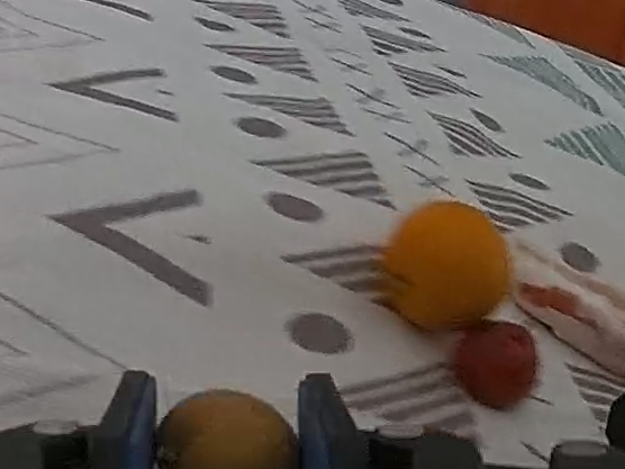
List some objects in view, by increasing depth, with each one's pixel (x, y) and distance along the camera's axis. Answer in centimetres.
dark red round fruit: [497, 363]; 21.6 cm
orange fruit: [445, 264]; 22.4 cm

